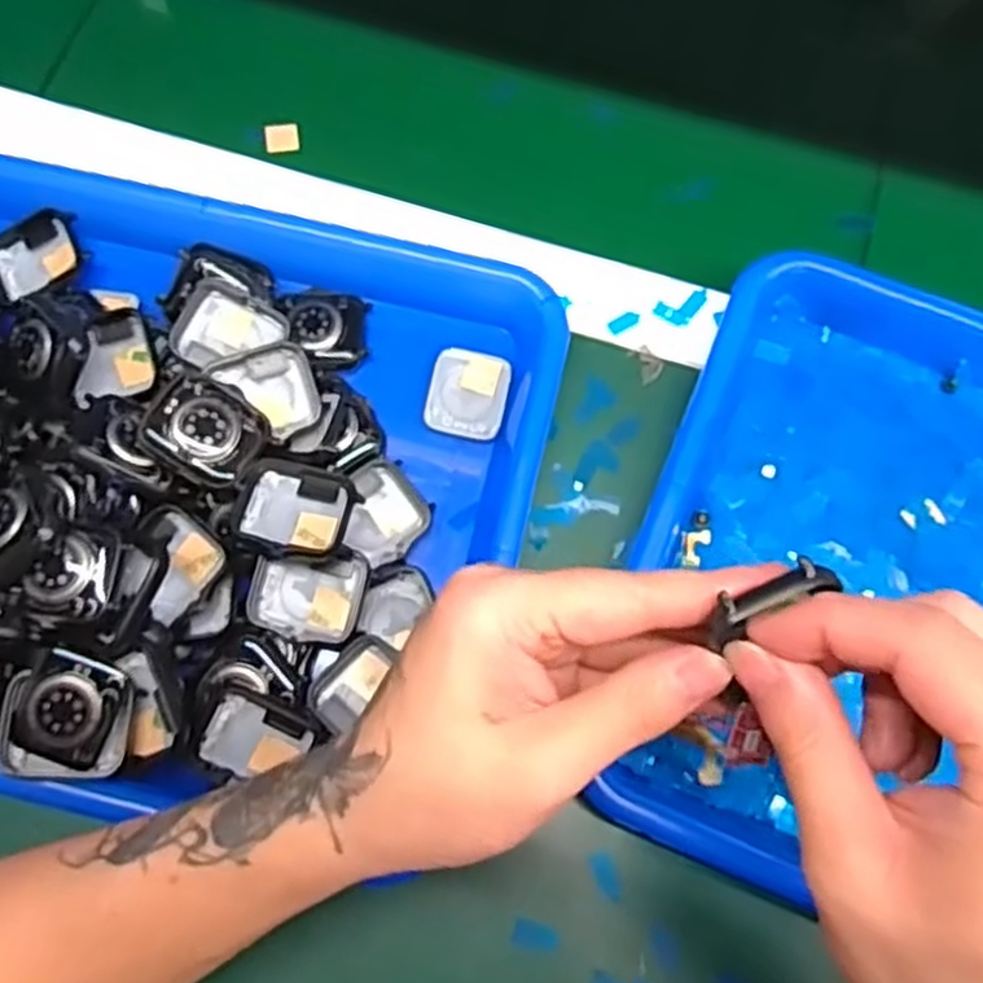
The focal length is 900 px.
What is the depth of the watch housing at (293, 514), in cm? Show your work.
Opposite edges: (237, 498), (347, 526)
True span ≈ 4.4 cm
Span in pixels = √((347 - 237)² + (526 - 498)²) = 114 px
Distance = focal length · true span / span in pixels = 900 · 4.4 / 114 = 34.7 cm
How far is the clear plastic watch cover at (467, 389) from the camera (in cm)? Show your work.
Opposite edges: (476, 351), (458, 438)
True span ≈ 3.8 cm
Span in pixels = √((476 - 458)² + (438 - 351)²) = 89 px
Distance = focal length · true span / span in pixels = 900 · 3.8 / 89 = 38.4 cm
